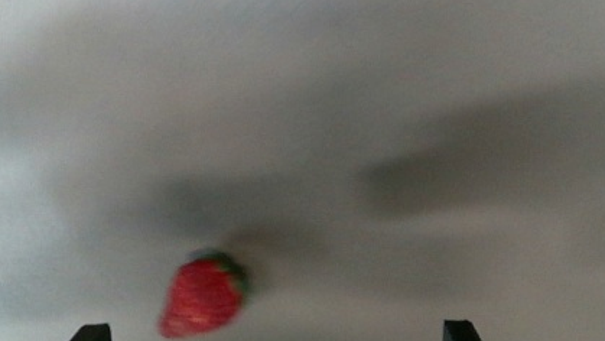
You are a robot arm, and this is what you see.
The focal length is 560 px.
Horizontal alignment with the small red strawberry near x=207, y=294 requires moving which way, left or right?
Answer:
Should be left.
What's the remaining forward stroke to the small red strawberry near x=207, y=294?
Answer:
67 mm forward.
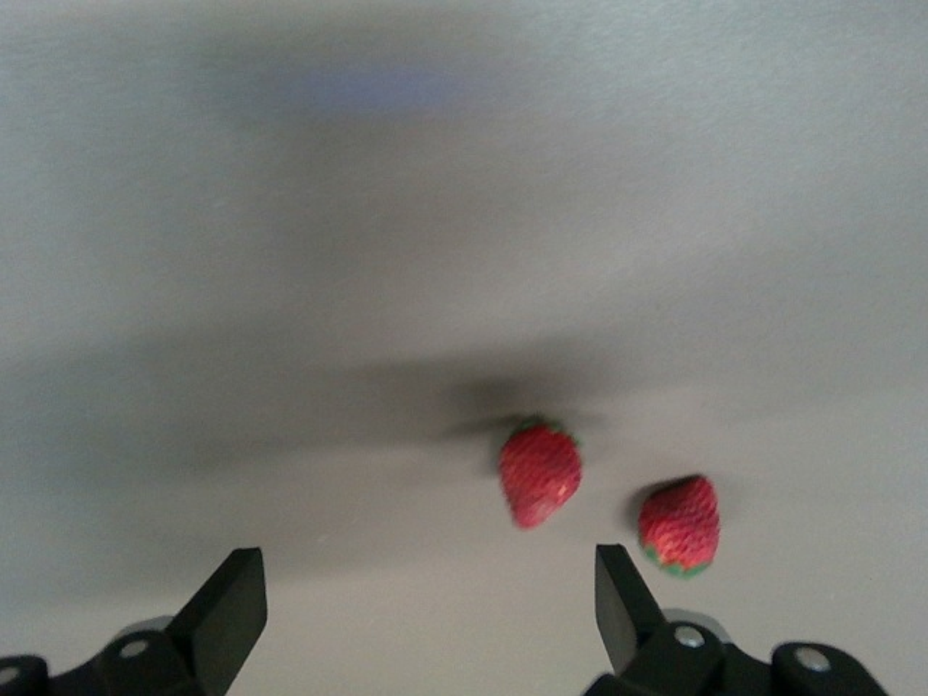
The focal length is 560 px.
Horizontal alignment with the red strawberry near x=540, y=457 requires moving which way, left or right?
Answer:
Should be right.
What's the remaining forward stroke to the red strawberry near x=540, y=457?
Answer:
35 mm forward.
